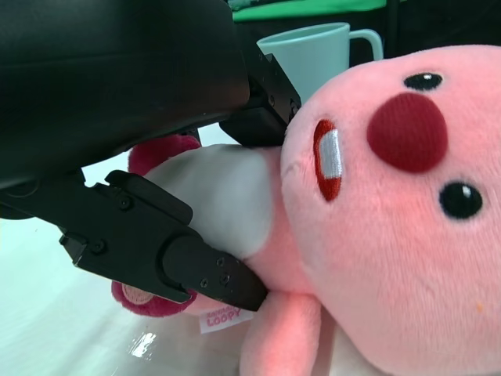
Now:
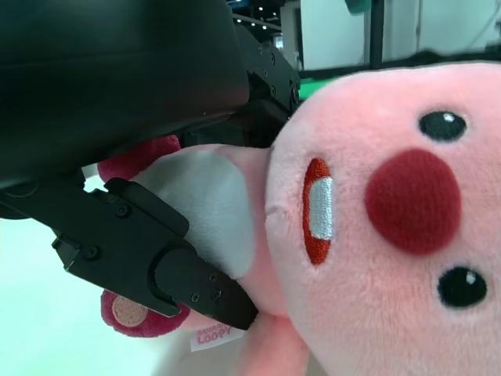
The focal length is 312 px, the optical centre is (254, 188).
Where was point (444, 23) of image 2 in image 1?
out of view
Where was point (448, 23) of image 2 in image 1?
out of view
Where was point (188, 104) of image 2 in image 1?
on the gripper
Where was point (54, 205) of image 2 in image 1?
on the gripper
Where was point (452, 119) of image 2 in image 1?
moved
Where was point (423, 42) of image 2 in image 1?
out of view
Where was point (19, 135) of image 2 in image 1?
on the gripper
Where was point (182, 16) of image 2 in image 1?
on the gripper
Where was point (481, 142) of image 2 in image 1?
moved
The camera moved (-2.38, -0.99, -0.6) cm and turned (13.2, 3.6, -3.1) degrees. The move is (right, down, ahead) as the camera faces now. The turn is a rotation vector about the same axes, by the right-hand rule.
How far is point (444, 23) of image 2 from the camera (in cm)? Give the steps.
Same point in image 1: out of view, so can't triangulate
Depth ≈ 157.5 cm
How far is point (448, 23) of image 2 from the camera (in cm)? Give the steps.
Same point in image 1: out of view, so can't triangulate
Depth ≈ 155.9 cm
